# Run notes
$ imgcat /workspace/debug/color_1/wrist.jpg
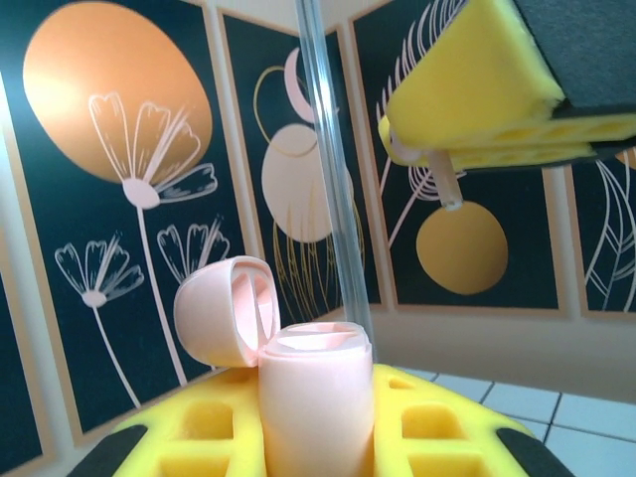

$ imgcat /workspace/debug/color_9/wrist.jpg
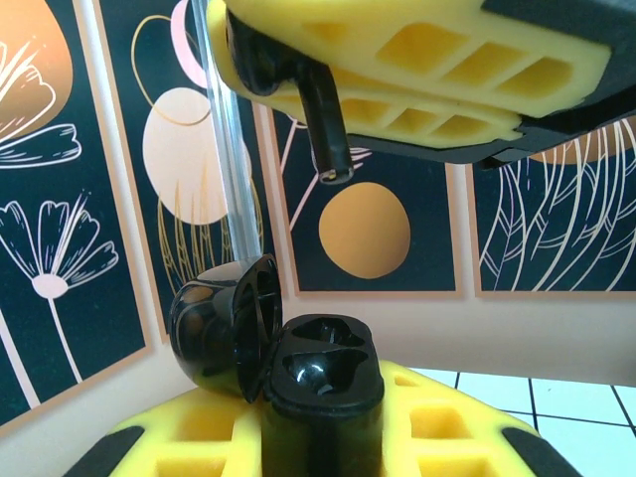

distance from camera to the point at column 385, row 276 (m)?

0.730 metres.

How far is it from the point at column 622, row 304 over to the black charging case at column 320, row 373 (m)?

0.675 metres.

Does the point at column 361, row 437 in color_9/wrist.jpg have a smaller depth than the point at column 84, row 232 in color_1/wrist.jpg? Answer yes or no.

Yes.

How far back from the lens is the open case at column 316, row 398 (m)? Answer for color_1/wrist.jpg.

0.061 metres.

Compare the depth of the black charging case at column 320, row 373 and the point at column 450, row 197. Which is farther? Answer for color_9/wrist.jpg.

The point at column 450, row 197.

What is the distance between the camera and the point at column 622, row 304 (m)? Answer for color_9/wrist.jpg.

0.577 metres.

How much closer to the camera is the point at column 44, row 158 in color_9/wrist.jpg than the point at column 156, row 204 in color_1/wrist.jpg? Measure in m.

0.102 metres.

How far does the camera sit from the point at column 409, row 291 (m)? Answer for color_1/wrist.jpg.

0.841 metres.

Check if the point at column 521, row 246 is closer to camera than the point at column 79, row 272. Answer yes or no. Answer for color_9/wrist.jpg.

No.

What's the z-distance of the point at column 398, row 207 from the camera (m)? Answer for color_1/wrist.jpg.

0.824 metres.

